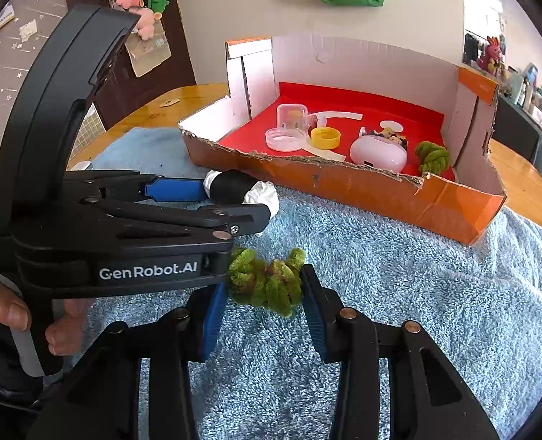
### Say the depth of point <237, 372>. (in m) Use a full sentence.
Point <237, 372> appears at a camera distance of 0.096 m.

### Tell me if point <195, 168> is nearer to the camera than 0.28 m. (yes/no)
yes

